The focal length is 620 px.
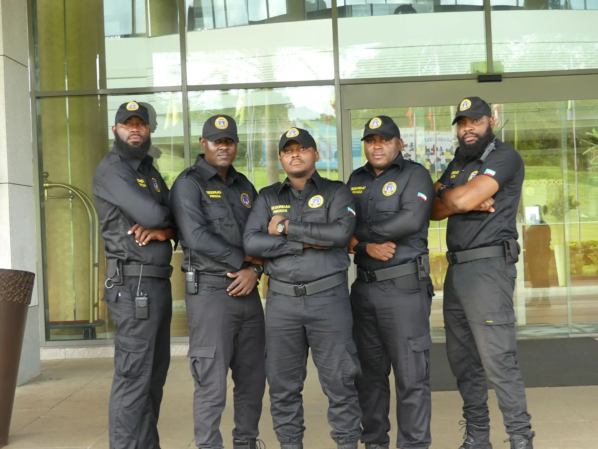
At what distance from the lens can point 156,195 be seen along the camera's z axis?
388 centimetres

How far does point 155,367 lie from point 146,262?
25.8 inches

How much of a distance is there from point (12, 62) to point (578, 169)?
618cm

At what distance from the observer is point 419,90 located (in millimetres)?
6938

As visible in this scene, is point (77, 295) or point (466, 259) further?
point (77, 295)

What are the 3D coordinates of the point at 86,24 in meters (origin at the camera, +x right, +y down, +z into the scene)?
(-2.42, -2.27, 7.00)

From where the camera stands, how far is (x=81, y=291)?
704 centimetres

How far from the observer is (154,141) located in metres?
6.95

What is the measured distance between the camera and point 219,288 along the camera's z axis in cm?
360

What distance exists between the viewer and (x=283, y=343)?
3455mm

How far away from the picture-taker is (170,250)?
384 centimetres

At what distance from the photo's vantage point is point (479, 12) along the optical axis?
6953 millimetres

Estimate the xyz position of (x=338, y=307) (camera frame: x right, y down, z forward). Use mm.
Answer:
(221, 468, 3453)

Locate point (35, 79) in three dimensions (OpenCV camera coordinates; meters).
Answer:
(-2.95, -1.62, 6.89)

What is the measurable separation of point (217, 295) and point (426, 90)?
431cm

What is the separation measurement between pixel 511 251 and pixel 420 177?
2.26 ft

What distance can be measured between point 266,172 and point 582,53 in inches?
151

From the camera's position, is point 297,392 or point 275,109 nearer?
point 297,392

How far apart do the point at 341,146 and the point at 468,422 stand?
3.84m

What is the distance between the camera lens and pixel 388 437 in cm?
370

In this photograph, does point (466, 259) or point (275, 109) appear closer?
point (466, 259)
